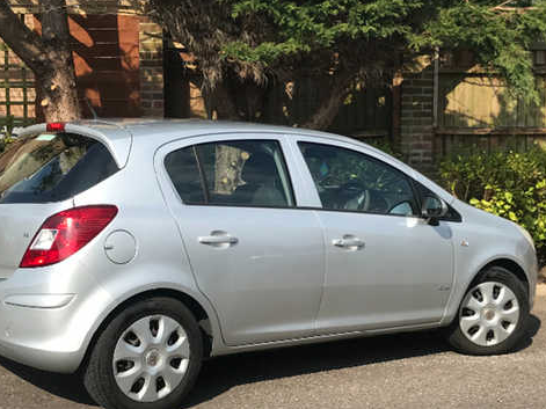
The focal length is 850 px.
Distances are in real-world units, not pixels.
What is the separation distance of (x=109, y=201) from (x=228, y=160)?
0.84m

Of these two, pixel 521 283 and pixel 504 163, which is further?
pixel 504 163

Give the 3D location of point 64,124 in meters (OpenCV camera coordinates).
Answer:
(-1.27, -0.49, 5.20)

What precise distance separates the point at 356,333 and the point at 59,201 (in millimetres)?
2113

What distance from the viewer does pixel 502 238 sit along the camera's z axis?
6.05 m

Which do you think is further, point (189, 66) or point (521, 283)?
point (189, 66)

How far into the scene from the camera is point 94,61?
32.7 ft

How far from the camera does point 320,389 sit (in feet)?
17.4

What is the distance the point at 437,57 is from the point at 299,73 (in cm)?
218

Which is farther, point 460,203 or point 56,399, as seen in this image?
point 460,203

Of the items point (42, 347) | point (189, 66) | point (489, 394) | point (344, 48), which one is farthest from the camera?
point (189, 66)

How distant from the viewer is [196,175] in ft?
16.2

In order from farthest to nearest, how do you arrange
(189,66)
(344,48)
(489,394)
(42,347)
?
(189,66) > (344,48) > (489,394) > (42,347)

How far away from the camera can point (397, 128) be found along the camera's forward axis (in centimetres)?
1049

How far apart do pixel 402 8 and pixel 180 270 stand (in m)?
3.62

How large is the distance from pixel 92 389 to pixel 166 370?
0.42 meters

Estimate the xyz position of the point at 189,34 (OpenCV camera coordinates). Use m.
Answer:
(-0.76, -1.55, 7.74)

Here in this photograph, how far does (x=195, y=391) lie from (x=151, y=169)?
4.74 ft

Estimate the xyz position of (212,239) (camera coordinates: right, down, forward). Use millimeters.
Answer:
(-341, 197, 4811)

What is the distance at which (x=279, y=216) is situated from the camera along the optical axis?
511 centimetres

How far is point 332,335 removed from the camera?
5391 millimetres

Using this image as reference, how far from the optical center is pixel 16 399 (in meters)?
5.03

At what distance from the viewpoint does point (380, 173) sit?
5.71 m
